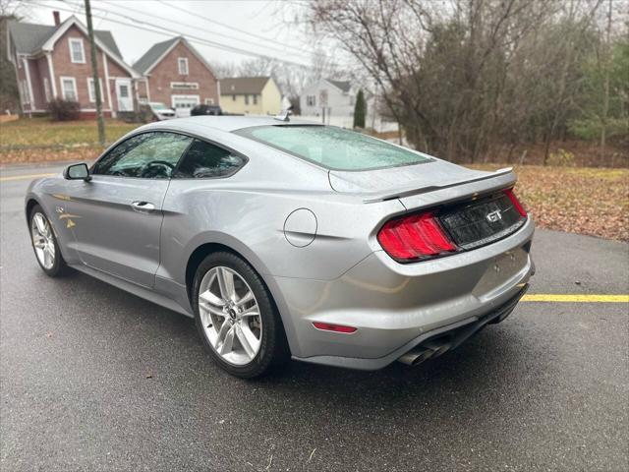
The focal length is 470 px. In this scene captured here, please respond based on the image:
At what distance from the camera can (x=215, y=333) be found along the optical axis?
291cm

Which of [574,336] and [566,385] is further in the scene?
[574,336]

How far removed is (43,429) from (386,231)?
78.2 inches

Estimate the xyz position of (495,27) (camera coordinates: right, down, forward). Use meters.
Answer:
(5.16, -5.94, 13.39)

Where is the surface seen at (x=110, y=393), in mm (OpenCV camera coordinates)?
(-1155, 894, 2668)

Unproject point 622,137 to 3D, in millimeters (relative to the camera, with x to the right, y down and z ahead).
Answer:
(15365, -4926, 23484)

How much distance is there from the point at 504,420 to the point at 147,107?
3930 centimetres

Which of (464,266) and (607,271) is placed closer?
(464,266)

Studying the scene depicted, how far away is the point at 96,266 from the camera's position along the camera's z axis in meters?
3.75

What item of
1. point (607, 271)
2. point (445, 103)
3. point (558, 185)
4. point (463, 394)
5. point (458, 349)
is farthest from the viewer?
point (445, 103)

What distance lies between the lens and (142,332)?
3.41 metres

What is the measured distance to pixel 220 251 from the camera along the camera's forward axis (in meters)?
2.71

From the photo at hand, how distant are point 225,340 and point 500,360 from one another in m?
1.70

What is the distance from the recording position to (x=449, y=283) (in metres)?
2.25

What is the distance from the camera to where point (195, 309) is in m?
2.96

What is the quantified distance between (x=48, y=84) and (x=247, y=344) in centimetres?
3959

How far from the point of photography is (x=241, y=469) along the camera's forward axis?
2.10m

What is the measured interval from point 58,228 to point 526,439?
154 inches

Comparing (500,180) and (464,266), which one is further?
(500,180)

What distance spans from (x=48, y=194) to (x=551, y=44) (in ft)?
55.1

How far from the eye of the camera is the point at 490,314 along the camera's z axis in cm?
250

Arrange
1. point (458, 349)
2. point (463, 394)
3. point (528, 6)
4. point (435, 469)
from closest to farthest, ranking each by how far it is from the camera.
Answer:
1. point (435, 469)
2. point (463, 394)
3. point (458, 349)
4. point (528, 6)

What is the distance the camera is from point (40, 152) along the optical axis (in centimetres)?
1625
